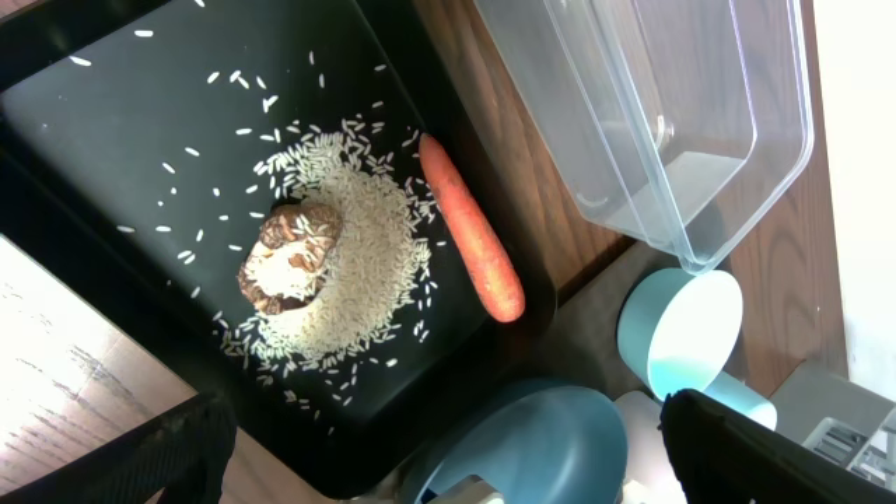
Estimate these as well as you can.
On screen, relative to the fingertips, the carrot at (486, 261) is higher.
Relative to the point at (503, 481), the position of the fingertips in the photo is higher.
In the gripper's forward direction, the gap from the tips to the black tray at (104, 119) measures 13.2 cm.
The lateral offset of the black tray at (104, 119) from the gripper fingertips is 15.2 cm left.
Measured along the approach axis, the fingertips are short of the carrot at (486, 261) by 18.4 cm.
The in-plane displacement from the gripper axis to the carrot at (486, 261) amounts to 2.2 cm right and 5.9 cm down.
